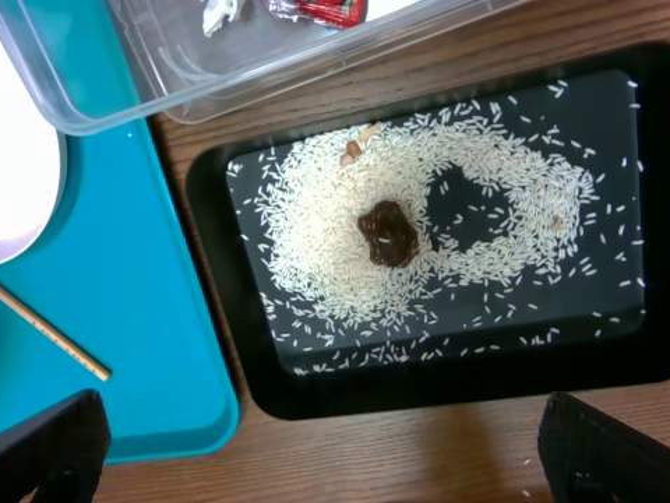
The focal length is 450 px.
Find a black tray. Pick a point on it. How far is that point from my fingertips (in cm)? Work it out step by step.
Where the fingertips would meet: pixel (320, 416), depth ≈ 9.5 cm
Black tray: pixel (646, 350), depth ≈ 28.5 cm
Forward = object depth - fingertip depth = 28.5 - 9.5 = 19.0 cm
Right of the fingertips ≈ 20.7 cm
Down from the fingertips ≈ 2.9 cm
Straight-line distance = sqrt(forward^2 + right^2 + down^2) = sqrt(19.0^2 + 20.7^2 + 2.9^2) = 28.2 cm
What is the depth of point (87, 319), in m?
0.352
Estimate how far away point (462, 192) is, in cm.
27.7
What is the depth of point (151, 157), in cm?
29.1
